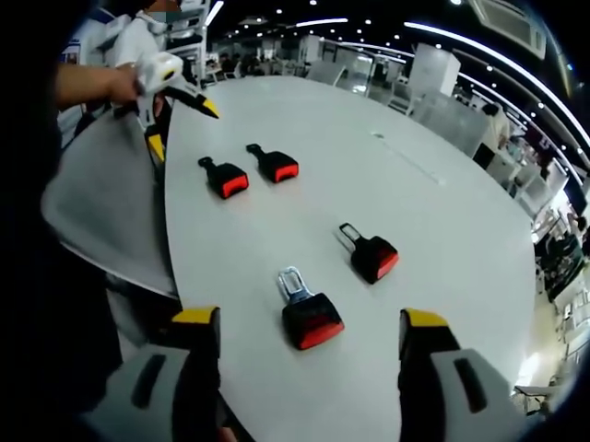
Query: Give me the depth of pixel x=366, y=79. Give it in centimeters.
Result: Estimated at 372.1cm.
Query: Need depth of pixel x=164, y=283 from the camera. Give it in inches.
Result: It's about 7.2in away.
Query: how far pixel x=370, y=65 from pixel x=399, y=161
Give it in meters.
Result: Best guess: 5.216m.
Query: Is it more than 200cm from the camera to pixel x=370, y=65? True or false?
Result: true
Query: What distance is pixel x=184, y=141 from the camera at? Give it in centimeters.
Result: Approximately 42.1cm.
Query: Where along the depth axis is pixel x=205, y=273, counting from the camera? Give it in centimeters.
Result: Roughly 20.3cm from the viewpoint.
